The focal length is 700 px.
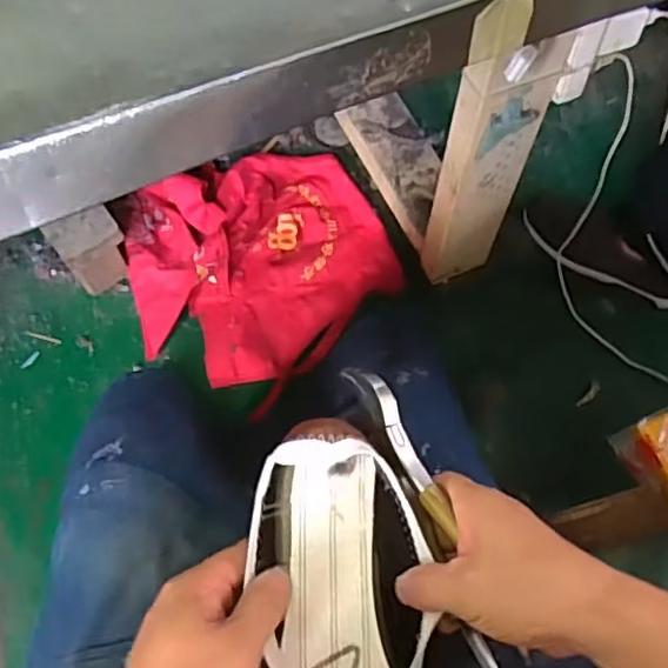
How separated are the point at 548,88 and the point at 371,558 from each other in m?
0.556

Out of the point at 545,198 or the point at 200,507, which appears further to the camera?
the point at 545,198

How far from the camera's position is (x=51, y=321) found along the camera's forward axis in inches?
41.74

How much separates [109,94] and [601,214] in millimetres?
811

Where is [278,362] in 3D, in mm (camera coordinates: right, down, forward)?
(-83, 43, 1042)

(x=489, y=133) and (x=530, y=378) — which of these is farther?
(x=530, y=378)

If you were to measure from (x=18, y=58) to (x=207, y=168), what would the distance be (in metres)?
0.696

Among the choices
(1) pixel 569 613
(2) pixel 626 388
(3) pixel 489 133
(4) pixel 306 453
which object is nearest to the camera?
(1) pixel 569 613

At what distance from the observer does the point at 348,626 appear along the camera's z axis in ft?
1.303

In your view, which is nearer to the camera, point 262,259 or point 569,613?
point 569,613

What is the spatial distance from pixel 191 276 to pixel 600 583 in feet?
2.686

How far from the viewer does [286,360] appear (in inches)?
41.10

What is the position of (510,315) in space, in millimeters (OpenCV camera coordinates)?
(263, -27, 1044)

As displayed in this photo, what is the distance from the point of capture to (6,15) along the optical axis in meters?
0.426

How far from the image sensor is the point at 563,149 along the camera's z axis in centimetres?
121.3

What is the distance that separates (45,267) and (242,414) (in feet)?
1.272

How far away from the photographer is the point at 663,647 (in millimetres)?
327

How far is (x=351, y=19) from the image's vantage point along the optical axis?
0.417 meters

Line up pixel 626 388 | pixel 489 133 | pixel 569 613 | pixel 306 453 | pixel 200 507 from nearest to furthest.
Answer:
1. pixel 569 613
2. pixel 306 453
3. pixel 200 507
4. pixel 489 133
5. pixel 626 388

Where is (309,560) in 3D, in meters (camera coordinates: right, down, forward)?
(-0.014, 0.131, 0.406)

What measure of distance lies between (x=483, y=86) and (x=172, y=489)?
496 mm

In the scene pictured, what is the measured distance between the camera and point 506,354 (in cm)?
102.6

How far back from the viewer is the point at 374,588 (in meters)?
0.405
